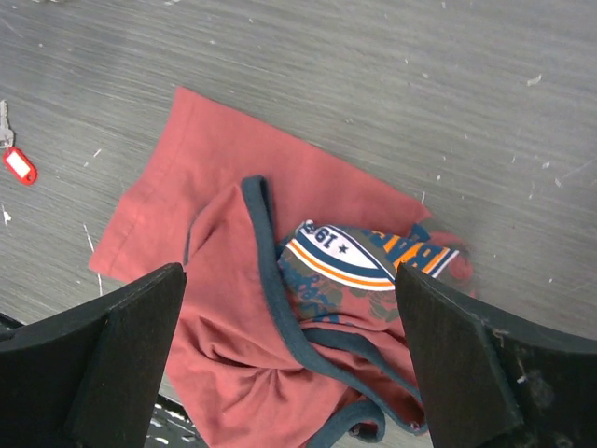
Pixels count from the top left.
Along the camera's viewing axis, the red key at pixel (17, 162) is 38.9 centimeters out.
The lateral move that lines the hand up with the red key at pixel (17, 162) is 29.5 centimeters left.
